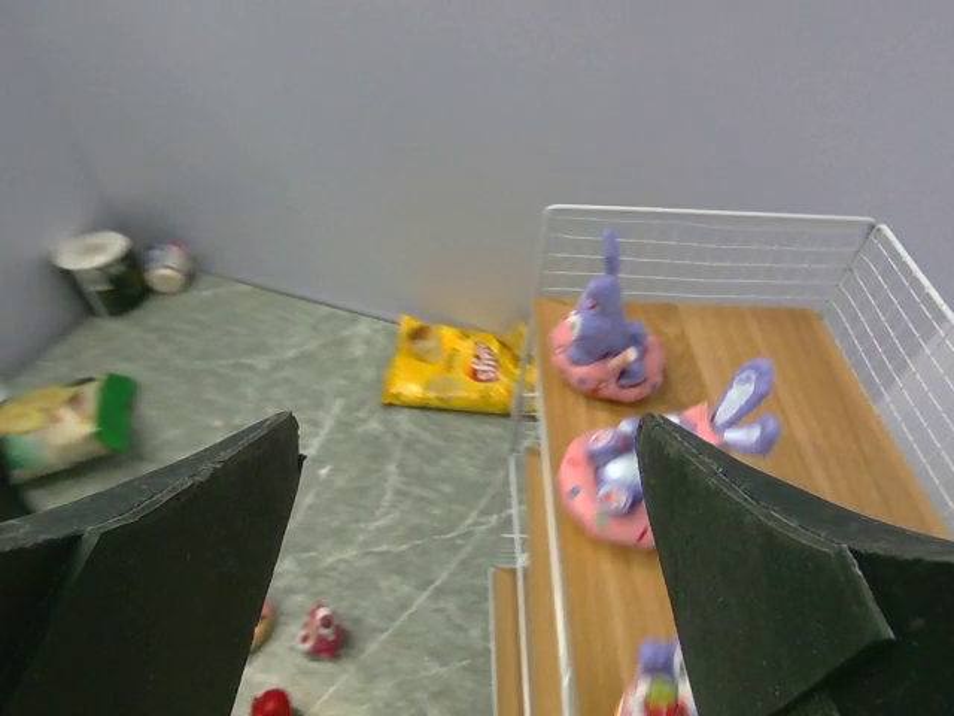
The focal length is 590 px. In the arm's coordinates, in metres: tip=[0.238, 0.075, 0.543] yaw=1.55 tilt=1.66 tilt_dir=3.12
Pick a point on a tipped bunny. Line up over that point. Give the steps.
Tipped bunny: pixel (616, 475)
Spot straight below the gripper: below the picture
Gap right in the picture ≈ 0.063 m
Gap up in the picture ≈ 0.051 m
Picture right, in the arm's axes = (cos(yaw), sin(yaw)) = (cos(1.55), sin(1.55)) = (0.021, 1.000)
Picture up, in the arm's axes = (-sin(yaw), cos(yaw)) = (-1.000, 0.021)
Move = gap right * picture right + gap up * picture up = 0.063 * (0.021, 1.000) + 0.051 * (-1.000, 0.021) = (-0.050, 0.064) m
New position = tip + move = (0.238, 0.075) + (-0.050, 0.064) = (0.188, 0.139) m
Length of the move = sqrt((-0.050)^2 + 0.064^2) = 0.081 m
Already lined up (within 0.02 m)? 0.081 >= 0.02, so no
